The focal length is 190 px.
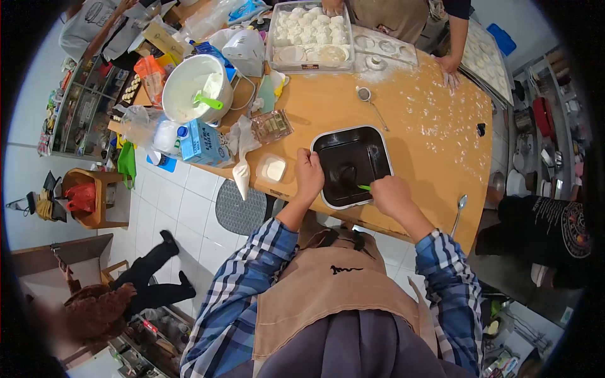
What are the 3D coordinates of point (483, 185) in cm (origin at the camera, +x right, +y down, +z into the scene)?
(66.6, -1.8, 48.0)

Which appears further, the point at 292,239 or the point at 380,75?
the point at 380,75

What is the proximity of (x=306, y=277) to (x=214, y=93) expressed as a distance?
1.720ft

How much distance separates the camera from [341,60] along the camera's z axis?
1.686 feet

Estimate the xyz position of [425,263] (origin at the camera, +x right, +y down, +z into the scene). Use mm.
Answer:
(222, 132, 282)

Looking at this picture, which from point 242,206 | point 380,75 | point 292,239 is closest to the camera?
point 292,239

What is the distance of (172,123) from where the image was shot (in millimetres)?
379

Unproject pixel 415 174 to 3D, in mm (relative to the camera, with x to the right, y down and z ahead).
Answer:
(345, -47, 519)

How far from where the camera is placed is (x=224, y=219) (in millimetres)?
859

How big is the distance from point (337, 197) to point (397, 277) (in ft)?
3.374

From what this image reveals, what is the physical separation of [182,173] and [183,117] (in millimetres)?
1033

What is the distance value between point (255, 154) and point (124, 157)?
1745 mm

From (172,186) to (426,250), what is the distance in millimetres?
1678

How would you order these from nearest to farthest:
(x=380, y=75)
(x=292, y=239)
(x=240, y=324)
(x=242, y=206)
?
(x=240, y=324) → (x=292, y=239) → (x=380, y=75) → (x=242, y=206)

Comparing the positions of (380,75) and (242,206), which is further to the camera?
(242,206)

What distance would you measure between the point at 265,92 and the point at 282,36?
0.240m

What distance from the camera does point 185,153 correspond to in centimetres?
38.9

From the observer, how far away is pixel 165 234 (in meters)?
1.306

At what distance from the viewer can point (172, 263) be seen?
1.312 metres

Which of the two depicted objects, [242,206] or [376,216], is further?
[242,206]

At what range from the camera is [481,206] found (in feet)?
1.592

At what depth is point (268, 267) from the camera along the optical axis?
1.090ft

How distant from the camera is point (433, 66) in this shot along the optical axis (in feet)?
1.642
